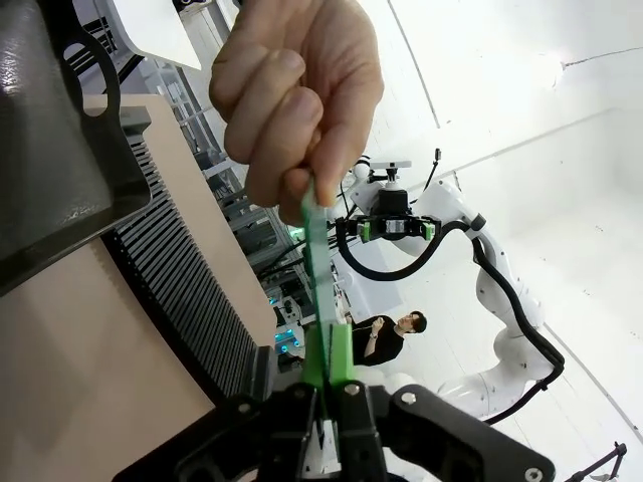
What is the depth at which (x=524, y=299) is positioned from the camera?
708 millimetres

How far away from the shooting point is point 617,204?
401.7cm

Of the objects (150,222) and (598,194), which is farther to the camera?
(598,194)

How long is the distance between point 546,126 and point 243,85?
4973mm

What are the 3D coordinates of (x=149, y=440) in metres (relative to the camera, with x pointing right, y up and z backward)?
(-0.167, -0.188, -0.290)

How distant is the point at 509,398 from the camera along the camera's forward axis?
726 mm

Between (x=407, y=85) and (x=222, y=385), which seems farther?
(x=407, y=85)

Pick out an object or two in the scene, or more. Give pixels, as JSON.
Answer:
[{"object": "PCB", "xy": [318, 251]}]

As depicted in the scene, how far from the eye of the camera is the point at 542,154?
4057 mm

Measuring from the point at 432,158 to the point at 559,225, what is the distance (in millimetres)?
2103

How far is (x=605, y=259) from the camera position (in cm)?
343.2

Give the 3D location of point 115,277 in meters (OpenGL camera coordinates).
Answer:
(-0.224, -0.034, -0.350)

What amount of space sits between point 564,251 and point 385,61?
3143 millimetres

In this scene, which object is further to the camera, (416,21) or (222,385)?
(416,21)

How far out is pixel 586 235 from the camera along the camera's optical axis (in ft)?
12.74

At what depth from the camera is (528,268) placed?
3.90m

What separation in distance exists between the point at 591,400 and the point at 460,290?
2192 millimetres

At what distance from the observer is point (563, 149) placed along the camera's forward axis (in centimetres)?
402.6
